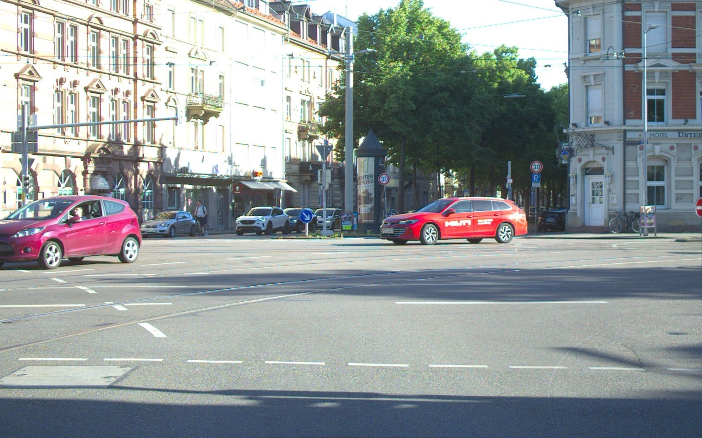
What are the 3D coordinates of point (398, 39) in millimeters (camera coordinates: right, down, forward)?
(2689, -9412, 67681)

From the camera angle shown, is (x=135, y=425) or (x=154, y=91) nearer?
(x=135, y=425)

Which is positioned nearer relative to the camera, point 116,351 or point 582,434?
point 582,434

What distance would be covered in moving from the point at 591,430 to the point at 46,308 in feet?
30.9

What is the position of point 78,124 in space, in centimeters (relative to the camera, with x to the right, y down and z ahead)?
(-1252, -417, 5814)

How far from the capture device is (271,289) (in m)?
18.9

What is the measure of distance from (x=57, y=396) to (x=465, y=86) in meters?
61.4

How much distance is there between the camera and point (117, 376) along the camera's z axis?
9907mm

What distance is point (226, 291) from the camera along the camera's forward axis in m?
19.1

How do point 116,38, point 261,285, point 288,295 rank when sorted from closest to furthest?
point 288,295, point 261,285, point 116,38

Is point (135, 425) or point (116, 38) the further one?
point (116, 38)

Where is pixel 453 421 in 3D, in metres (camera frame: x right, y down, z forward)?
(0.71, 1.38, 8.41)

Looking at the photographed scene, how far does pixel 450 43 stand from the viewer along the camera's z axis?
67.7 metres

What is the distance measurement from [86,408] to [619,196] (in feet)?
169

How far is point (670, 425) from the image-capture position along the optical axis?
27.7 ft

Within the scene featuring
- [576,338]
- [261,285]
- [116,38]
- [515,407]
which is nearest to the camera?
[515,407]

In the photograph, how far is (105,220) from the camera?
85.0 ft

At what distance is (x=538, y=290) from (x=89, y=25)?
51924 millimetres

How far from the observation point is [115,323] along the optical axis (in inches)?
555

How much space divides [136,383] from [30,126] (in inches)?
1986

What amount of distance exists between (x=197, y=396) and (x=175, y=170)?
6834cm

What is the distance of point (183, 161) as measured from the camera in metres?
77.9

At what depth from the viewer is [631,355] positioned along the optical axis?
1189 centimetres
